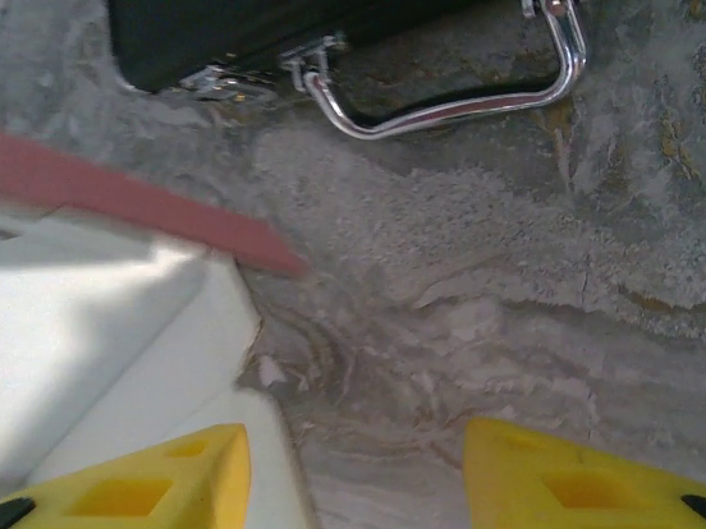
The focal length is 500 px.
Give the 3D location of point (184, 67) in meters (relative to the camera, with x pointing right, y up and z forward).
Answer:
(-0.071, 0.083, 0.208)

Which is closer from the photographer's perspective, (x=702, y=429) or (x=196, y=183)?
(x=702, y=429)

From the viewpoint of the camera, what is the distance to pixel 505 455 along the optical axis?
0.247 feet

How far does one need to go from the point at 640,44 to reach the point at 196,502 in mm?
170

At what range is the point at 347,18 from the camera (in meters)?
0.17

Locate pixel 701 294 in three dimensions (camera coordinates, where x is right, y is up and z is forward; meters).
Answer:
(0.104, -0.009, 0.149)

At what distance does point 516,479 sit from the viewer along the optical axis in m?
0.07

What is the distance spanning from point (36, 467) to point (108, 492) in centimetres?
19.4

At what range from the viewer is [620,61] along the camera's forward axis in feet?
0.51

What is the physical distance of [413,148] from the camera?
207 millimetres

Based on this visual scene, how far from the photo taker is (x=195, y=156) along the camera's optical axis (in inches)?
12.10

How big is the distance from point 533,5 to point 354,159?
10.4 cm

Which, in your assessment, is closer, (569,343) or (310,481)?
(569,343)

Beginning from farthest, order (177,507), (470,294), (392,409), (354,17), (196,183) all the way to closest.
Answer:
(196,183)
(392,409)
(470,294)
(354,17)
(177,507)

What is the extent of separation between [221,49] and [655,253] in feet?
0.56

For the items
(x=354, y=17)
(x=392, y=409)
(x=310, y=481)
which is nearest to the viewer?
(x=354, y=17)

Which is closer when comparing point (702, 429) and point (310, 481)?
point (702, 429)

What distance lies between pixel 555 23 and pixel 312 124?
4.97 inches

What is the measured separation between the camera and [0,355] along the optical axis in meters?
0.17

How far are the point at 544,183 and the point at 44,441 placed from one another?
227 mm

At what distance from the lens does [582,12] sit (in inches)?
6.27

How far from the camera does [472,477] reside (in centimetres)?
9.0

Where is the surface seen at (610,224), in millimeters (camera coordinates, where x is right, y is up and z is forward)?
(84, 13, 162)
